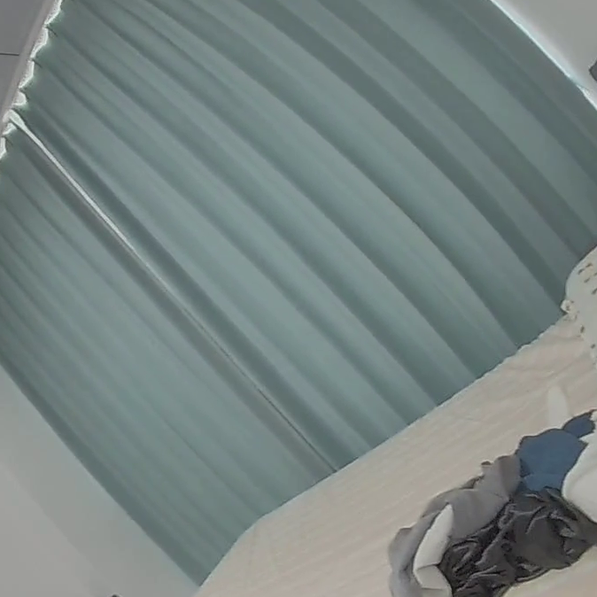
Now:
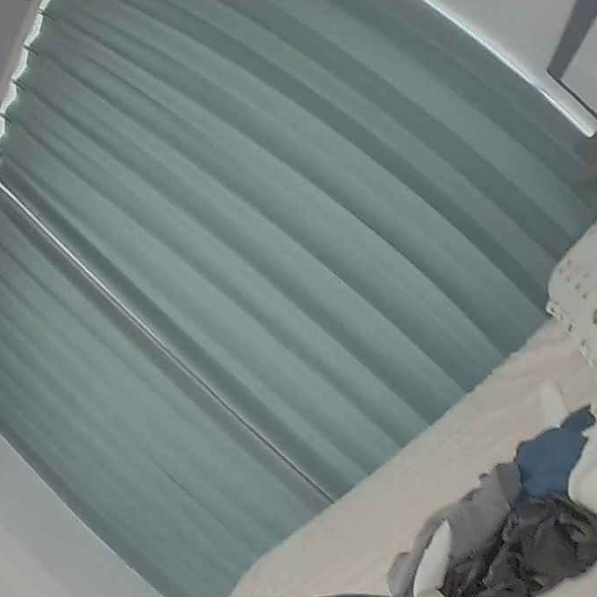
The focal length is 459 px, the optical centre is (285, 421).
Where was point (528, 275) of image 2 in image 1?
[548, 269]
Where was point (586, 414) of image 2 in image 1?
[587, 420]
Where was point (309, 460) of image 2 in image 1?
[314, 426]
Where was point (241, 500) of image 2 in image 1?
[244, 460]
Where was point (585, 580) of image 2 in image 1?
[568, 572]
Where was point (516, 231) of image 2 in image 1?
[541, 224]
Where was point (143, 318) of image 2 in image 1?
[161, 274]
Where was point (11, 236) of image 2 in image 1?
[33, 182]
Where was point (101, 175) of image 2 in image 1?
[130, 128]
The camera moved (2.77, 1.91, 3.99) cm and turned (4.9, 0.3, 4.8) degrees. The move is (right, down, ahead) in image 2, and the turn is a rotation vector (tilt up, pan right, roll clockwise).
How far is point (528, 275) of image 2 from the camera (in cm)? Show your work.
Match in image 1: (548, 269)
Lens distortion: too large to triangulate
Depth by eye ≈ 140.8 cm
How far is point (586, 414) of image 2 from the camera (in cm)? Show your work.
Match in image 1: (587, 420)
Lens distortion: too large to triangulate
Depth by eye ≈ 47.6 cm
